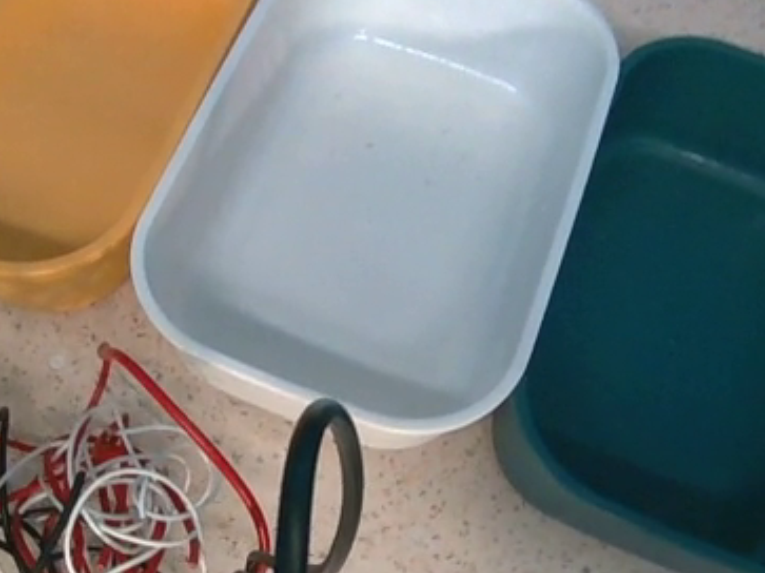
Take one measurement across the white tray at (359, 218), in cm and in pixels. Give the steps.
Actual span ≈ 16.2 cm
Edges: (195, 118), (563, 246)
Span in the image = √((563 - 195)² + (246 - 118)²) = 390 px
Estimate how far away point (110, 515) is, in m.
0.326
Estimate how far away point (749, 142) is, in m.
0.417
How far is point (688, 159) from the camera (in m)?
0.432
